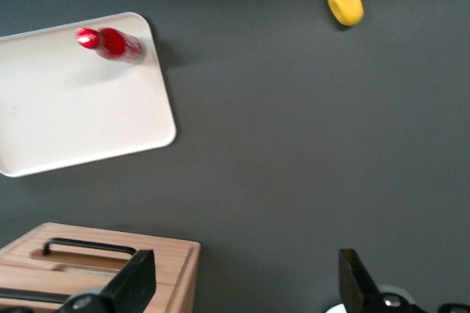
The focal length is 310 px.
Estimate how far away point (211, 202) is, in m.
0.67
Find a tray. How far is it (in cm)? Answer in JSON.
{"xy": [76, 107], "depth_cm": 61.6}
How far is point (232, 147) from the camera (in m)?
0.65
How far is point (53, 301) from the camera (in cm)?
42.2
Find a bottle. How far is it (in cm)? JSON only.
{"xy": [112, 44], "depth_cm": 47.3}
